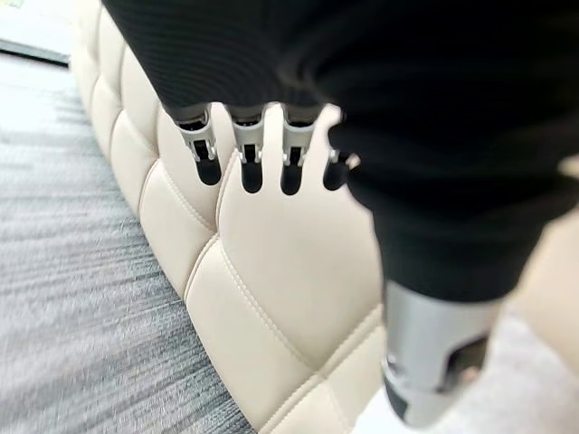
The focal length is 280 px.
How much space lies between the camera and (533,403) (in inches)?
4.72

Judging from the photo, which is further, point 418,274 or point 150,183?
point 150,183

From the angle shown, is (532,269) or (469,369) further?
(532,269)

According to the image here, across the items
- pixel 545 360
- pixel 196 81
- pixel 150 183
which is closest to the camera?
pixel 196 81

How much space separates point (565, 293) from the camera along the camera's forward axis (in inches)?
5.25

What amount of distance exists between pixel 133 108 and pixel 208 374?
1.518ft

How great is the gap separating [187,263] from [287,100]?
37.6 centimetres

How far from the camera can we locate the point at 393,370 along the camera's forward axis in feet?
0.24

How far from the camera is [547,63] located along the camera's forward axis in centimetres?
3.8

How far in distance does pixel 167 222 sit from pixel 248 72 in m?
0.42

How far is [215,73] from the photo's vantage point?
71mm

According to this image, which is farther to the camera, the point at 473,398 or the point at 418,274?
the point at 473,398

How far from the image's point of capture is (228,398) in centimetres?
38.6

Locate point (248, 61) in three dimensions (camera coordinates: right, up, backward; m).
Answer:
(-0.011, 0.039, -0.065)

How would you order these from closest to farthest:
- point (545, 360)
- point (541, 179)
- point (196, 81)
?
1. point (541, 179)
2. point (196, 81)
3. point (545, 360)

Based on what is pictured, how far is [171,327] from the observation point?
42.0 centimetres

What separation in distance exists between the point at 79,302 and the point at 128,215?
0.678ft

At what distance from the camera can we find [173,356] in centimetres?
39.2

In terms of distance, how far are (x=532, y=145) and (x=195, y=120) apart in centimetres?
10.5

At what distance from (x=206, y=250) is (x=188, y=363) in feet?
0.53

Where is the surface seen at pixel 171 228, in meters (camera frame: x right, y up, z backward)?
(-0.194, 0.008, -0.440)

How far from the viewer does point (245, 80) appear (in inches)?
2.85

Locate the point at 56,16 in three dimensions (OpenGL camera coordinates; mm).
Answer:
(-898, 814, -1040)
